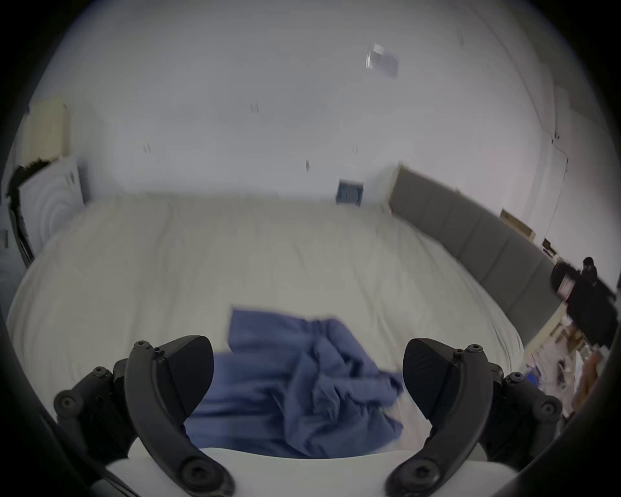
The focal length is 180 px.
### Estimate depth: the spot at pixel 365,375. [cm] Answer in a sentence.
By my estimate, the spot at pixel 365,375 is 25.8 centimetres from the camera.

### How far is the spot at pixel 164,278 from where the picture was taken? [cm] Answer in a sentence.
The distance between the lens and the spot at pixel 164,278 is 35.5 centimetres.

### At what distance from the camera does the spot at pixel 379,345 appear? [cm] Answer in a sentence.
The scene depth at the spot at pixel 379,345 is 35.0 centimetres.

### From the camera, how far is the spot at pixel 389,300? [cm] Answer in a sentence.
The depth of the spot at pixel 389,300 is 46.3 centimetres.

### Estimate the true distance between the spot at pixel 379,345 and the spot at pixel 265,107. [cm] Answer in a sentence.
The straight-line distance between the spot at pixel 379,345 and the spot at pixel 265,107 is 110.4 centimetres.

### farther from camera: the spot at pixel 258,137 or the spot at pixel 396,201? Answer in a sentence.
Given the spot at pixel 258,137 and the spot at pixel 396,201, the farther one from the lens is the spot at pixel 396,201.

